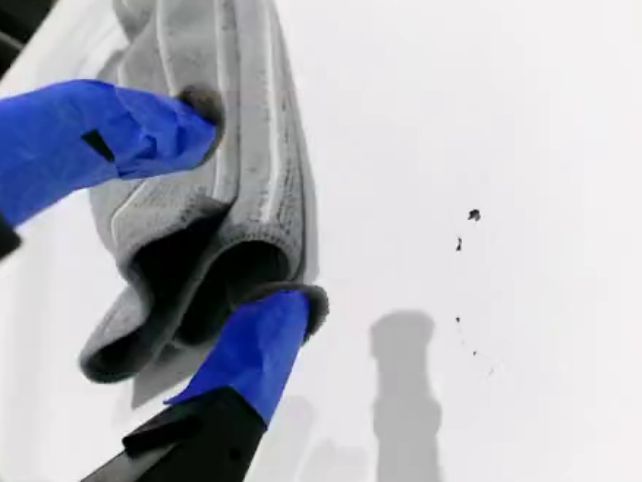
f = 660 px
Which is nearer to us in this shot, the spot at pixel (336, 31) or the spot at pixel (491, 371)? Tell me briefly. The spot at pixel (491, 371).
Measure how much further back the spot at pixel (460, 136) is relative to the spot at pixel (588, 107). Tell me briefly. Around 31 mm, I think.
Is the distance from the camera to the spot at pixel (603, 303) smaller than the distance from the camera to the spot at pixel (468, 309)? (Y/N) Y
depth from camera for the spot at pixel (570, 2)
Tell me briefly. That's 175 mm.
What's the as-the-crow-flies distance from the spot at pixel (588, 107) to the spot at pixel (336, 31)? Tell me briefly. About 130 mm apart.
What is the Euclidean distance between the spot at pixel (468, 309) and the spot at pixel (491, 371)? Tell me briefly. About 18 mm, straight-line.
